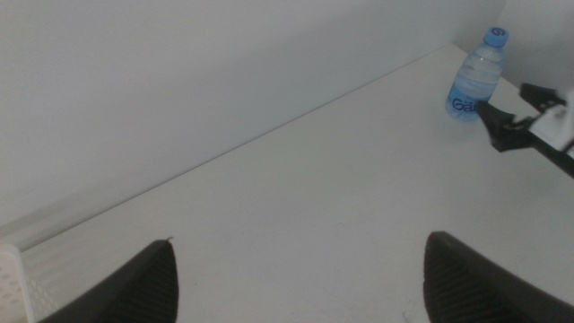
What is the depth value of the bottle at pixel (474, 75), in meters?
~0.640 m
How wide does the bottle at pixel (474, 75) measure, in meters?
~0.064 m
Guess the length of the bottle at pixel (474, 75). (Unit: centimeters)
~15.7 cm
